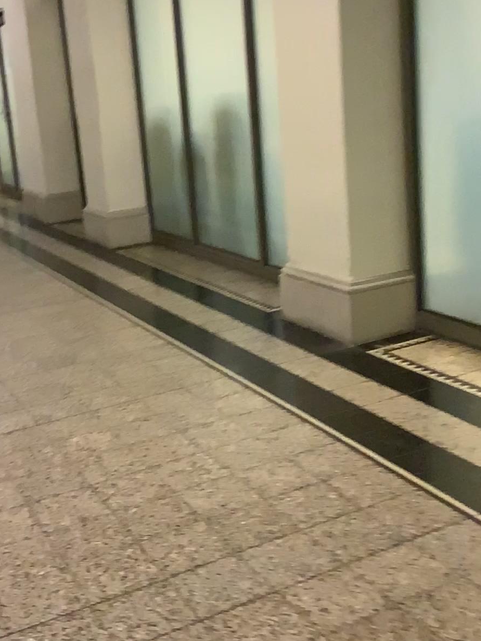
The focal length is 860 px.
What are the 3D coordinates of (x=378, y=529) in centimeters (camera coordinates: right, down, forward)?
(37, 55, 238)

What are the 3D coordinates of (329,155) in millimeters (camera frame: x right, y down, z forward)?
(401, -745, 3847)

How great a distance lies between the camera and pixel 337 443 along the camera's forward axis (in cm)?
291

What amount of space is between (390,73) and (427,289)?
3.38 ft

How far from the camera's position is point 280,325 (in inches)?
169

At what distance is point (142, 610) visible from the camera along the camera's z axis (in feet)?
6.88

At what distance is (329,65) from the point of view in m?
3.72

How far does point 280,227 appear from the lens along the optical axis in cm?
461

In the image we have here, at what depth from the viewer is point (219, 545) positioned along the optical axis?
2.35m

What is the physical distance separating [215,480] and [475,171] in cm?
175

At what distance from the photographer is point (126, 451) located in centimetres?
294

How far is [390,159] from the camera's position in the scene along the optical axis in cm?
392

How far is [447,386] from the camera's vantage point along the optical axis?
333 cm

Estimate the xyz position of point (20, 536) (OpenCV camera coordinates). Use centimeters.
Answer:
(-61, 60, 244)
